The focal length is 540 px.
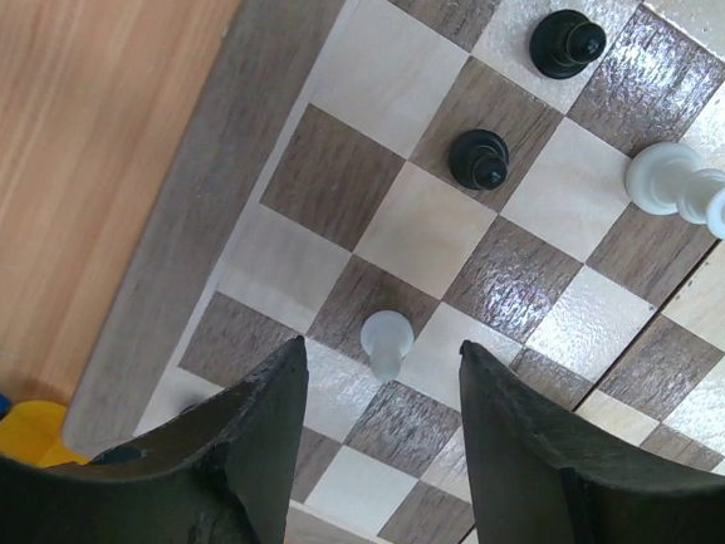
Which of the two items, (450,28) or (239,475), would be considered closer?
(239,475)

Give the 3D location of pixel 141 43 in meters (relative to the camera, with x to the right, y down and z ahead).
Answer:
(-0.065, -0.067, 0.163)

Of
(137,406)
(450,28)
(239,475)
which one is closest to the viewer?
(239,475)

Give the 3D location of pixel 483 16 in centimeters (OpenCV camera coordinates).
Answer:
(3.0, -6.3, 13.4)

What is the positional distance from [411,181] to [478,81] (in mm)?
31

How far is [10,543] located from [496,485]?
0.081 metres

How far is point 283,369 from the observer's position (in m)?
0.117

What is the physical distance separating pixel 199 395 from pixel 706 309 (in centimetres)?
16.1

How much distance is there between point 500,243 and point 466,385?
0.147 ft

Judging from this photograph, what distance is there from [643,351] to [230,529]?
0.139 metres

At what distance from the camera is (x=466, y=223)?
15.2 centimetres

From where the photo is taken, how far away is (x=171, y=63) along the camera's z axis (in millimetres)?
165

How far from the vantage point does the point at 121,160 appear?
17.6 cm

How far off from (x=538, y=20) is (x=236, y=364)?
0.130 m

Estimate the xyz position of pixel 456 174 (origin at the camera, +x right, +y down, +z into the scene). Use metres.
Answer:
(0.025, -0.025, 0.142)

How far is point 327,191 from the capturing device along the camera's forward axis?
15.1cm

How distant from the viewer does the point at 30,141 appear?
0.576 feet

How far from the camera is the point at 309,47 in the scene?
0.455 ft

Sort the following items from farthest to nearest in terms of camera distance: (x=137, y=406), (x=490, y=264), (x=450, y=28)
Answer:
1. (x=137, y=406)
2. (x=490, y=264)
3. (x=450, y=28)

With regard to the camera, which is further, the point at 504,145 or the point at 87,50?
the point at 87,50

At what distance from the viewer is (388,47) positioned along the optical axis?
13.7cm

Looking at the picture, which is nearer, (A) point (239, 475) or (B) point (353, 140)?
(A) point (239, 475)

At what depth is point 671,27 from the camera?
132 millimetres
